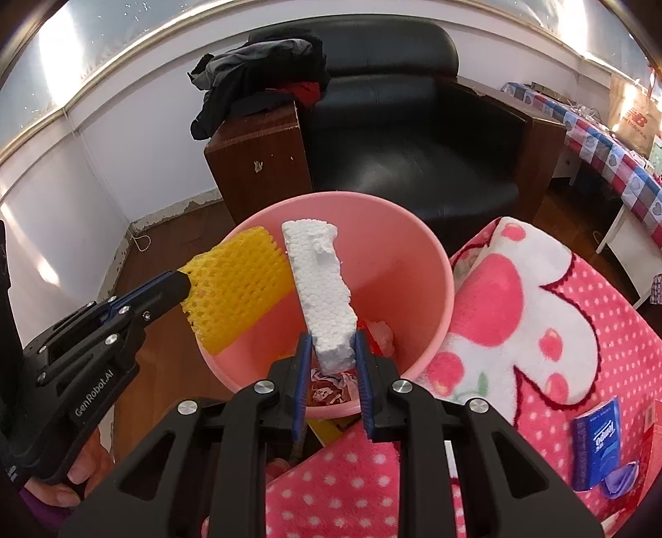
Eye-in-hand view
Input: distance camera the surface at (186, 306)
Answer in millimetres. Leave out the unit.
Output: 139
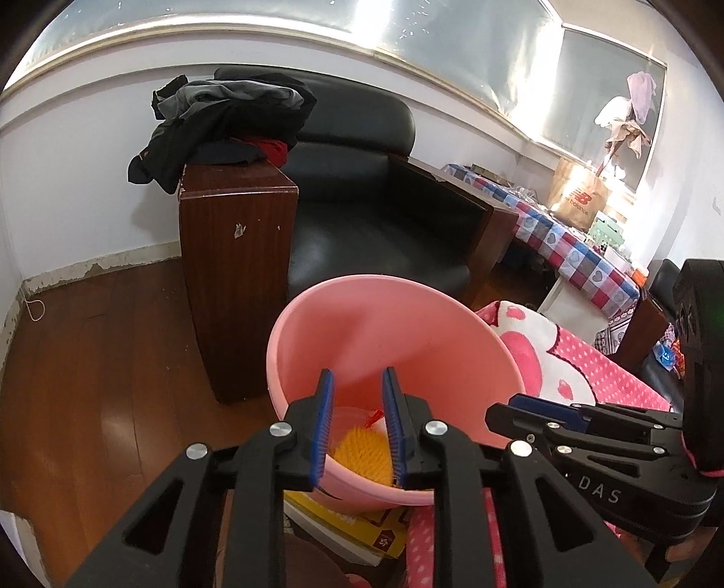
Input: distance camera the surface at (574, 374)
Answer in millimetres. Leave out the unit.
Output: 295
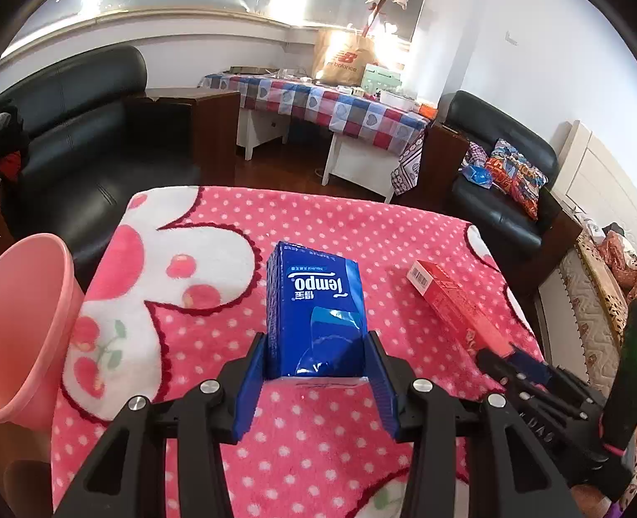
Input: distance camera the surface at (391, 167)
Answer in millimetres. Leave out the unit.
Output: 1142
